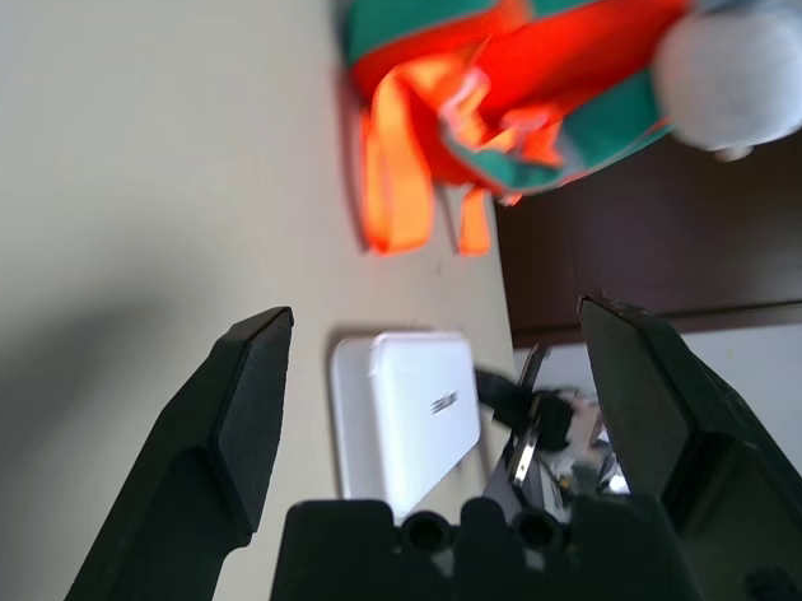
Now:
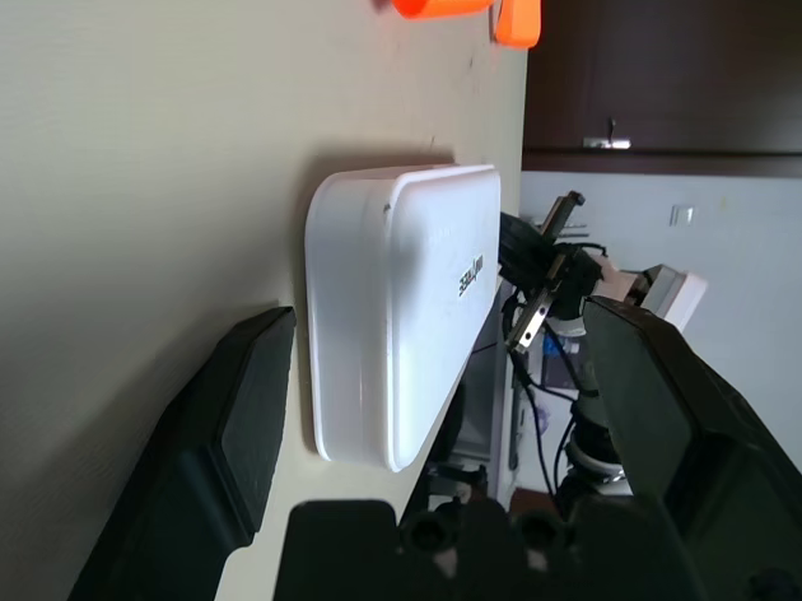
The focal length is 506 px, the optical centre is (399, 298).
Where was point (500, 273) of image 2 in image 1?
[495, 416]
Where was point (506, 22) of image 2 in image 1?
[463, 240]
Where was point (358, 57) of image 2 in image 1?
[353, 279]
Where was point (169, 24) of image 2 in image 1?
[267, 279]
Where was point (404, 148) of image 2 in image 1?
[391, 327]
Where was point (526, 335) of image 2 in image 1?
[521, 468]
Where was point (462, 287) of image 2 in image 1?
[436, 408]
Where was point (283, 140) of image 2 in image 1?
[315, 324]
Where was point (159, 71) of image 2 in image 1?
[263, 297]
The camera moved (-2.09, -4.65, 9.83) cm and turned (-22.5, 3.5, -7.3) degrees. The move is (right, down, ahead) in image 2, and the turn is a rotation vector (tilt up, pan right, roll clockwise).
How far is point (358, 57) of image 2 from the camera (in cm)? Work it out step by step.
Same point in image 1: (353, 279)
Lens distortion: small
Without the rotation = (353, 279) rotated by (22.5, -3.5, 7.3) degrees = (332, 56)
Shift in x = 332 - 358 = -26 px
Pixels from centre = 332 - 399 = -67 px
Depth = (focal length * move right - pixels from centre * move ahead) / shift = (506 * (-2.09) - (-67) * 9.83) / (-26) = (-1057.54 - (-658.61)) / (-26) = -398.93 / (-26) = 15.3 cm
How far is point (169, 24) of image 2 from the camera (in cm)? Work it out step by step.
Same point in image 1: (267, 279)
Lens distortion: small
Without the rotation = (267, 279) rotated by (22.5, -3.5, 7.3) degrees = (235, 42)
Shift in x = 235 - 169 = 66 px
Pixels from centre = 235 - 399 = -164 px
Depth = (focal length * move right - pixels from centre * move ahead) / shift = (506 * (-2.09) - (-164) * 9.83) / 66 = (-1057.54 - (-1612.12)) / 66 = 554.58 / 66 = 8.4 cm
